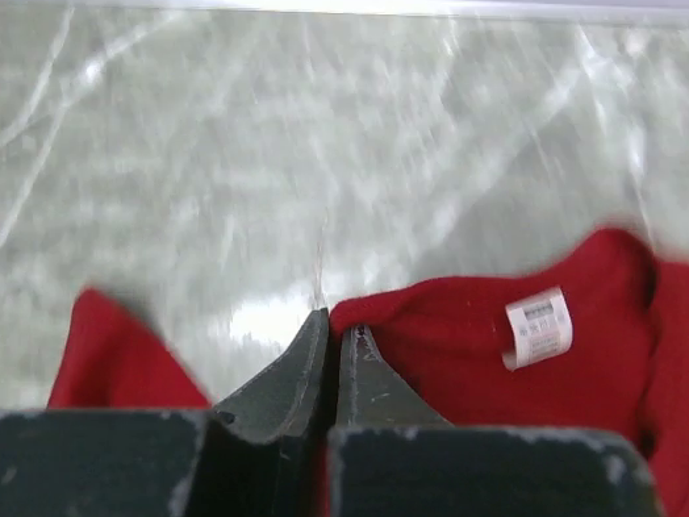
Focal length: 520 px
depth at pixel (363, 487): 3 cm
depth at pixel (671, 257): 26 cm
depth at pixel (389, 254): 27 cm
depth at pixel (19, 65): 31 cm
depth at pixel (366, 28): 29 cm
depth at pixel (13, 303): 29 cm
